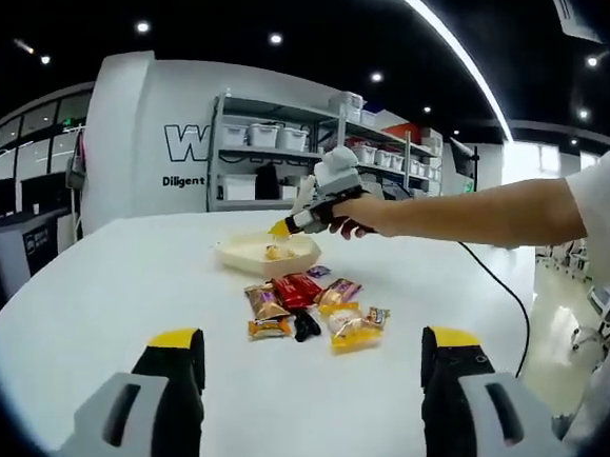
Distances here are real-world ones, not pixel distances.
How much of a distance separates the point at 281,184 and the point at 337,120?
1126 millimetres

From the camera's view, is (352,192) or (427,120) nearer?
(352,192)

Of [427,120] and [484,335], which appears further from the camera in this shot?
[427,120]

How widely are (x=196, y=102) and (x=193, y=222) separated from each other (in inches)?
88.95

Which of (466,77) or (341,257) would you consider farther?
(466,77)

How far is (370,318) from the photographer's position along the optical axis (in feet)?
0.788

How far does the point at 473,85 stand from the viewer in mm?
2258

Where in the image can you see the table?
[87,297]

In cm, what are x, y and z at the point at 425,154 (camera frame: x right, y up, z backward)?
(228.8, 144.3, -365.5)

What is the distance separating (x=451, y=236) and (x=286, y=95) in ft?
10.458

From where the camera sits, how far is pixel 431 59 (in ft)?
6.718

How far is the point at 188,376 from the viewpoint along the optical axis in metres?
0.063

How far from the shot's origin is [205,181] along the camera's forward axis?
98.63 inches

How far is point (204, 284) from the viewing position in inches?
12.43

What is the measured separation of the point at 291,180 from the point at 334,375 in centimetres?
287.0

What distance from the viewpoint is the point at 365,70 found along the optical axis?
2.747 meters

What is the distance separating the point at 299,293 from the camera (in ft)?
0.955

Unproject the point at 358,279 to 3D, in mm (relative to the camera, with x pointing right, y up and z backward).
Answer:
(94, -89, -375)
